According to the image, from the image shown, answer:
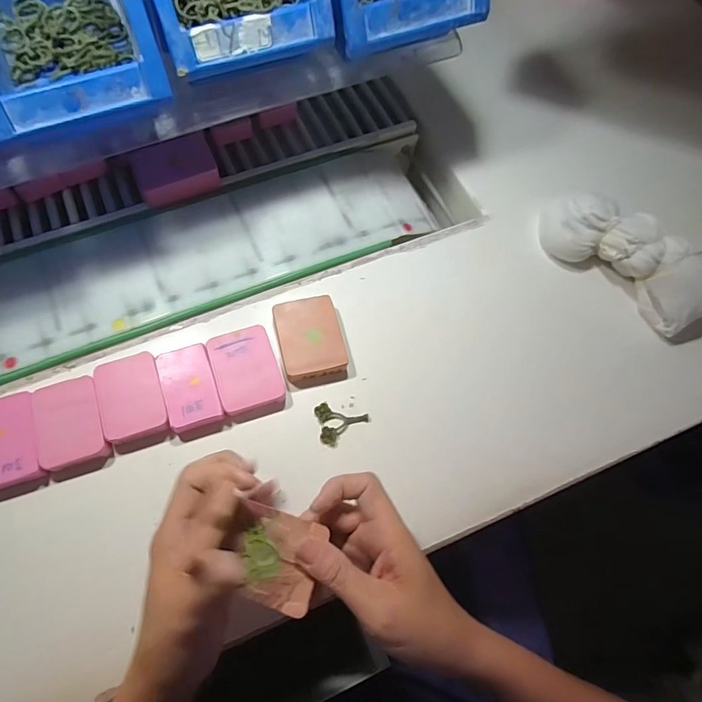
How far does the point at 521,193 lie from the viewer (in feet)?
1.573

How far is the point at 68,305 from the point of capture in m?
0.362

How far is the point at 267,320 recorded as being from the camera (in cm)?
37.8

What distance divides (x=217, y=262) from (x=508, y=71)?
0.450 m

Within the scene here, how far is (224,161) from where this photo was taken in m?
0.455

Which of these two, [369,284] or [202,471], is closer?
[202,471]

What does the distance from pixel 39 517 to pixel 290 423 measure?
0.214m

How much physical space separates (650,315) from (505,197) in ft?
0.579

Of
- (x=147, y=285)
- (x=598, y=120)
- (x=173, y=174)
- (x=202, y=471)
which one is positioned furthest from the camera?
(x=598, y=120)

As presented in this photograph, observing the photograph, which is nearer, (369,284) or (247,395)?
(247,395)

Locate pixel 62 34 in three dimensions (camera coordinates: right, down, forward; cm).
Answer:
(-22.9, -24.8, 33.0)

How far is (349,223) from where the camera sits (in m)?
0.436

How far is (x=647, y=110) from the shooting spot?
53.9 centimetres

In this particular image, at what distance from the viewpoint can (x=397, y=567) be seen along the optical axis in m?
0.253

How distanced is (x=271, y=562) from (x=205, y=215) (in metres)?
0.327

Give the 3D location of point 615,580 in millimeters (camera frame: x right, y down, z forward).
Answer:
(651, 582, 1140)

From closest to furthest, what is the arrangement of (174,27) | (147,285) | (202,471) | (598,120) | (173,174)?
(202,471) → (174,27) → (147,285) → (173,174) → (598,120)

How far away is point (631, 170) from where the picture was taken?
0.490m

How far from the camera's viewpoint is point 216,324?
0.376m

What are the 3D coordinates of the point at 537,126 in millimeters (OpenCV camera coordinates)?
(208, -255, 546)

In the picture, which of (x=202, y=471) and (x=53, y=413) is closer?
(x=202, y=471)

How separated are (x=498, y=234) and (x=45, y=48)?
0.427 m

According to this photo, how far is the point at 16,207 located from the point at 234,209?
0.219 metres
